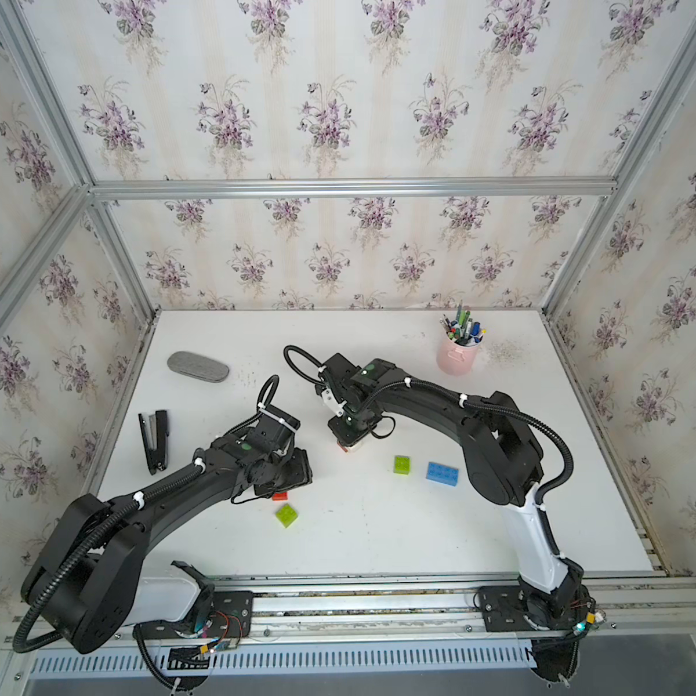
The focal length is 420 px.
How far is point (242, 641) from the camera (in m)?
0.718
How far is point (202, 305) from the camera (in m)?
1.234
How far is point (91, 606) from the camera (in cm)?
40.3
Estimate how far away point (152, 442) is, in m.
0.937
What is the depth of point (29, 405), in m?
0.798
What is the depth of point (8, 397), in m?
0.747
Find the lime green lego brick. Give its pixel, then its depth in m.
(286, 515), 0.840 m
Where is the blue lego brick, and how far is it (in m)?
(435, 471), 0.897 m
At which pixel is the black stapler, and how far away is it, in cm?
(155, 426), 95.5 cm
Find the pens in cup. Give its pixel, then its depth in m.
(463, 331), 1.058 m
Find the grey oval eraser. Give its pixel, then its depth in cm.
(195, 365), 104.6 cm
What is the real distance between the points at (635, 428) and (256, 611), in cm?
88.1
